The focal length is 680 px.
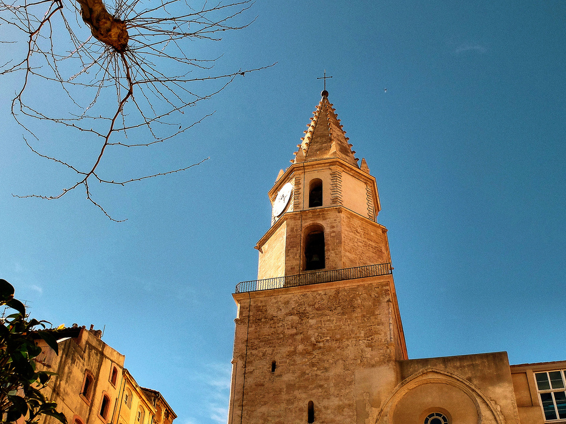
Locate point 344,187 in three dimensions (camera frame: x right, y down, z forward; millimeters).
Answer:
(2946, -1141, 32366)

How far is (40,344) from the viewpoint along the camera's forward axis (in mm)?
22391

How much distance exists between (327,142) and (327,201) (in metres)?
5.11

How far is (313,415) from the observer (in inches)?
923

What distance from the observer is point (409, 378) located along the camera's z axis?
23.5 metres

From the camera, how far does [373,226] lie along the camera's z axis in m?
31.3

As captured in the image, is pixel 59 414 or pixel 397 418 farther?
pixel 397 418

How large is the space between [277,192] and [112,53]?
29.5 m

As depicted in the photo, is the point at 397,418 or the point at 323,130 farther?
the point at 323,130

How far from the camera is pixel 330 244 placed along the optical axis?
95.9 ft

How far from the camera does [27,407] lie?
648 centimetres

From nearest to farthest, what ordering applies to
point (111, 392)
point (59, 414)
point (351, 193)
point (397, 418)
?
point (59, 414) → point (397, 418) → point (111, 392) → point (351, 193)

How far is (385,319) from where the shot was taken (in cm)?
2527

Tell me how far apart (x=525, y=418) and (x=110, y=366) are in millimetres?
16118

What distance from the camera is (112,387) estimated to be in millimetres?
27684

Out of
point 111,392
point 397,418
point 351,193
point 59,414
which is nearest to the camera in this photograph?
point 59,414

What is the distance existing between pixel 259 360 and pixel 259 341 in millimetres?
896

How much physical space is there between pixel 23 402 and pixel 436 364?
19345mm

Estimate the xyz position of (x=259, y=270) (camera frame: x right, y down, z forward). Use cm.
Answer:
(-109, 269, 3111)

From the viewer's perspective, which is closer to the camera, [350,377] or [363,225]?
[350,377]

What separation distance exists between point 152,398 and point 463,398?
55.5 ft

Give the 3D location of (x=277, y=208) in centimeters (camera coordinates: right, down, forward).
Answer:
(-24, -16, 3344)

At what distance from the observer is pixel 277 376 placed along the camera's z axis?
81.3ft
